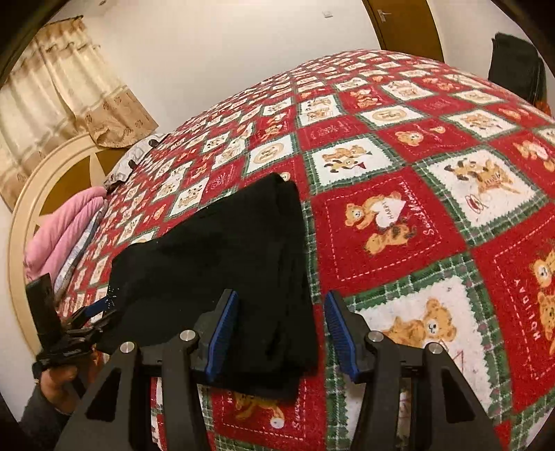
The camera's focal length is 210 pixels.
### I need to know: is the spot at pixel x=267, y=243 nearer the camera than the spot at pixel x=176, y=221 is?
yes

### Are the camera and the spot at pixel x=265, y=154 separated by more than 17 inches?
no

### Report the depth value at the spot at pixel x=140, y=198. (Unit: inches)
20.7 inches

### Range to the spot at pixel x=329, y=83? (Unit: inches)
18.0 inches

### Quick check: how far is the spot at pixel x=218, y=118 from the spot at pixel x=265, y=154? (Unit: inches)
23.3 inches

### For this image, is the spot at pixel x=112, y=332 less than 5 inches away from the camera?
no

